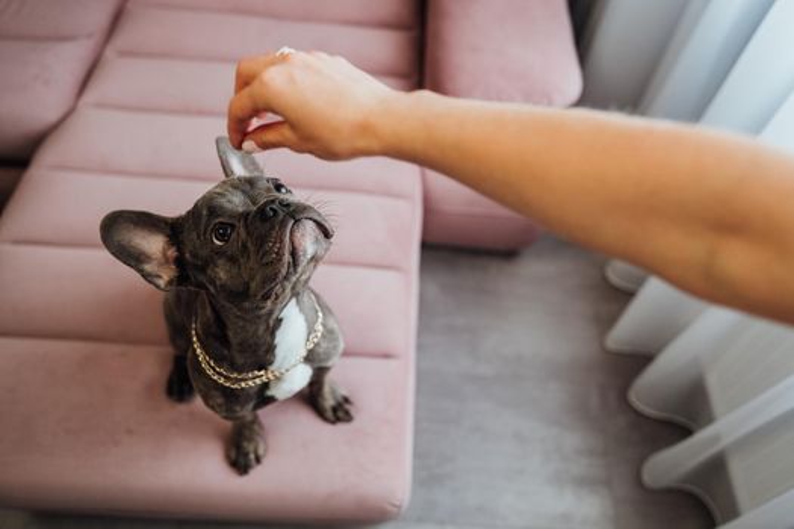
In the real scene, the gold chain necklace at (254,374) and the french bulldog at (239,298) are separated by 13 cm, point to point.
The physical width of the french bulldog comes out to 18 cm.
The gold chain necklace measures 13 cm across.
